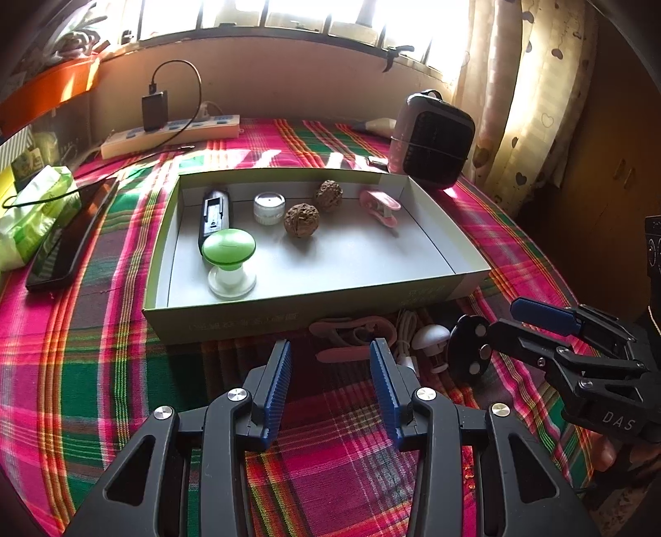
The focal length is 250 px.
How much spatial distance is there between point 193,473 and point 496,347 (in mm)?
175

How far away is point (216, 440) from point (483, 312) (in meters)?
0.221

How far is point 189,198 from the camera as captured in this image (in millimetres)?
201

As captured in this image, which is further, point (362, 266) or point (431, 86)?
point (431, 86)

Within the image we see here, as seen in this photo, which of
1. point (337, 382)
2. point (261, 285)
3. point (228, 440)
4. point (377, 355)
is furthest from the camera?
point (261, 285)

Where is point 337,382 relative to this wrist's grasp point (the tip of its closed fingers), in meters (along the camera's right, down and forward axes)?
(0.004, 0.022, 0.005)

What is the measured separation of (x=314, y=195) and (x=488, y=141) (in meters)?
0.452

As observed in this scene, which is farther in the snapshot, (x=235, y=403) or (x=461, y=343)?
(x=461, y=343)

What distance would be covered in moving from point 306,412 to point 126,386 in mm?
106

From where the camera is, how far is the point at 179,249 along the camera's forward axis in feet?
0.558

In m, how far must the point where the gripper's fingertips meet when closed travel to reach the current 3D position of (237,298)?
0.068

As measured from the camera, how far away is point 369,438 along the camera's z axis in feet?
0.382

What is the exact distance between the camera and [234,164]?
0.277 m

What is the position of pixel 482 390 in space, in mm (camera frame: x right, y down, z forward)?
(108, 78, 146)

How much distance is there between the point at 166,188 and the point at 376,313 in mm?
247

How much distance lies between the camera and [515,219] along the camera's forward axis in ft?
2.734

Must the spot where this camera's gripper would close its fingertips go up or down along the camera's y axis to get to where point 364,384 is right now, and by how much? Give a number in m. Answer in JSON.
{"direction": "down", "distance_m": 0.025}

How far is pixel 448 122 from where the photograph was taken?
0.259 meters

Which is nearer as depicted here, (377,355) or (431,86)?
(377,355)

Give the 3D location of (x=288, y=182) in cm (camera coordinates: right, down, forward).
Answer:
(-3.9, -9.3, 22.6)

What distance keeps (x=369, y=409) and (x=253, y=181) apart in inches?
8.07

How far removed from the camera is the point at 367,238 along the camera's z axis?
0.733 ft

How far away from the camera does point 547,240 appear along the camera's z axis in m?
0.736

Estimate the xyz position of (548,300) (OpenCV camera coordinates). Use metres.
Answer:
(0.282, 0.026, 0.238)

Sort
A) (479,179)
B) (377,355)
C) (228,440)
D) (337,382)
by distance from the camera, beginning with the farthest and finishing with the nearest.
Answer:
(479,179), (337,382), (377,355), (228,440)

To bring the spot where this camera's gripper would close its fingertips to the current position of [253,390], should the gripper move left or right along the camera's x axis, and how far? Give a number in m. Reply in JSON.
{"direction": "left", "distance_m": 0.027}

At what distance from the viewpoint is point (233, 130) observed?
33.2 centimetres
